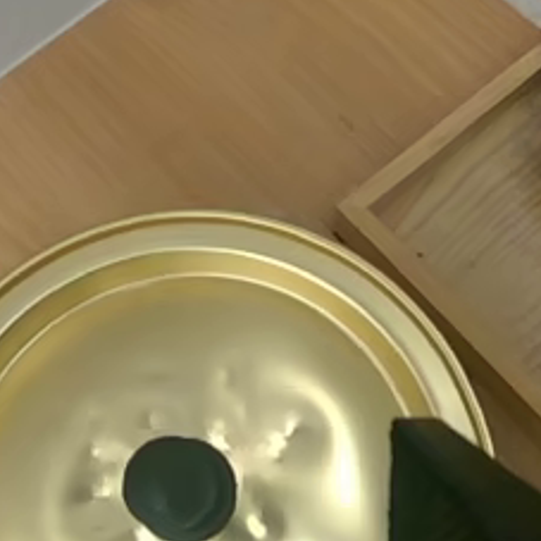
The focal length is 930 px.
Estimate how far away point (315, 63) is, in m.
0.389
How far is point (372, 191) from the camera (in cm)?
33.8
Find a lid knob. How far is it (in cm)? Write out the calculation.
Location: (177, 480)
Opposite edges: (140, 448), (221, 528)
Apparent size = sqrt((221 - 140)^2 + (528 - 448)^2) = 114 px
Real size: about 3.0 cm
Depth = focal length * real size / apparent size = 930 * 3.0 / 114 = 24.5 cm
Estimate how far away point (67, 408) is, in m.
0.269
